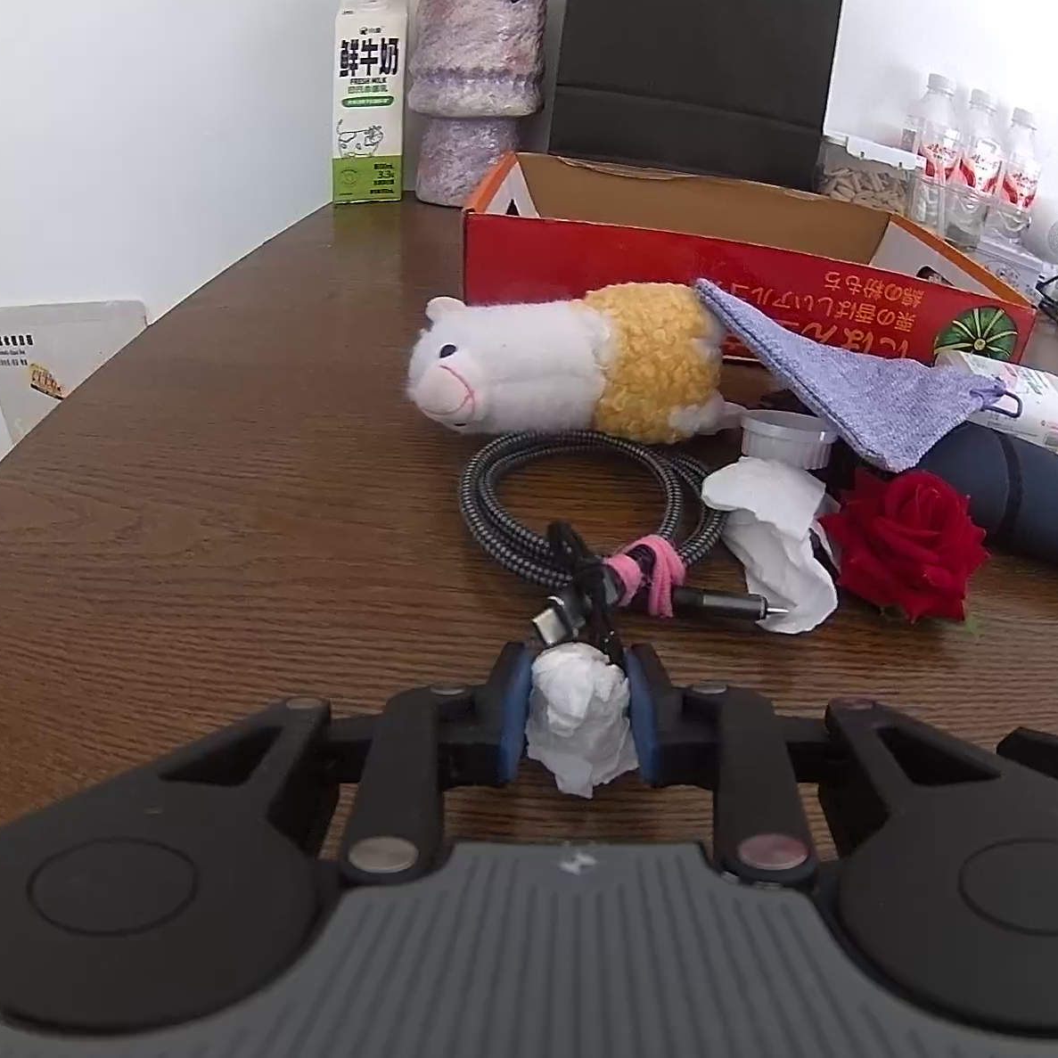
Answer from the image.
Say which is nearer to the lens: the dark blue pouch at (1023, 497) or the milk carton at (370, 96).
dark blue pouch
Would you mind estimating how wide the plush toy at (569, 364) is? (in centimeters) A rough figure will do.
5
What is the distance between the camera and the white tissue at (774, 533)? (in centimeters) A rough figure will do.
20
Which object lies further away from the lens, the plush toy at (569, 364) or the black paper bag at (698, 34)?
black paper bag
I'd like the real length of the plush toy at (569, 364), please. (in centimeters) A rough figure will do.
11
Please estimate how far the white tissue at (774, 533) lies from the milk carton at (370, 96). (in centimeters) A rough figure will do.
59
